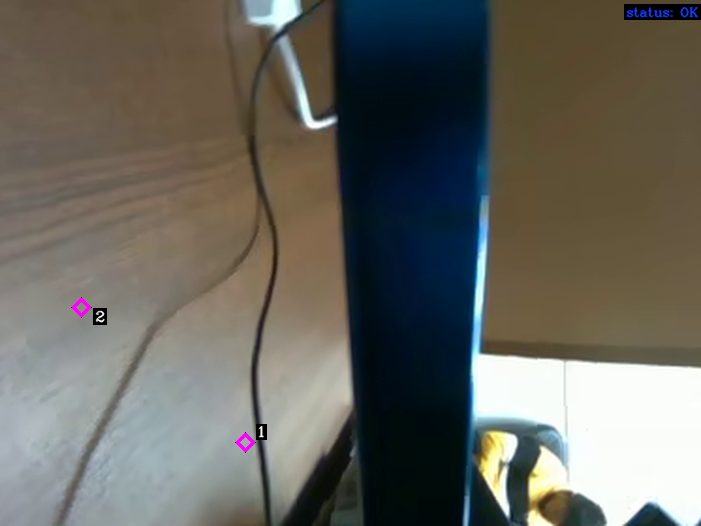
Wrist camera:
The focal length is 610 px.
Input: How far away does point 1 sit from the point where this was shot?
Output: 483 mm
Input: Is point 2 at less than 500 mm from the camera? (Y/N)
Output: Y
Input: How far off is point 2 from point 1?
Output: 200 mm
